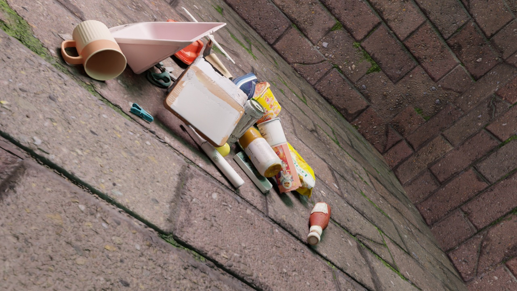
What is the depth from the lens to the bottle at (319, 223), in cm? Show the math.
Edge pixels: (323, 202), (312, 245)
True size parallel to the image plane ≈ 13.0 cm
Size in the image = √((323 − 312)² + (245 − 202)²) = 44 px
Focal length ≈ 370 px
Depth = focal length × true size / size in the image = 370 × 13.0 / 44 = 109.3 cm
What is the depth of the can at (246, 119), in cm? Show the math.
Edge pixels: (253, 99), (230, 145)
True size parallel to the image plane ≈ 14.2 cm
Size in the image = √((253 − 230)² + (145 − 99)²) = 51 px
Depth = focal length × true size / size in the image = 370 × 14.2 / 51 = 103.0 cm
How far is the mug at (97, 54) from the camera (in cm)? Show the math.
Edge pixels: (78, 24), (112, 79)
True size parallel to the image plane ≈ 13.7 cm
Size in the image = √((112 − 78)² + (79 − 24)²) = 65 px
Depth = focal length × true size / size in the image = 370 × 13.7 / 65 = 78.0 cm
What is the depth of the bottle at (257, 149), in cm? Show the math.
Edge pixels: (244, 132), (276, 174)
True size parallel to the image plane ≈ 14.9 cm
Size in the image = √((276 − 244)² + (174 − 132)²) = 53 px
Depth = focal length × true size / size in the image = 370 × 14.9 / 53 = 104.0 cm
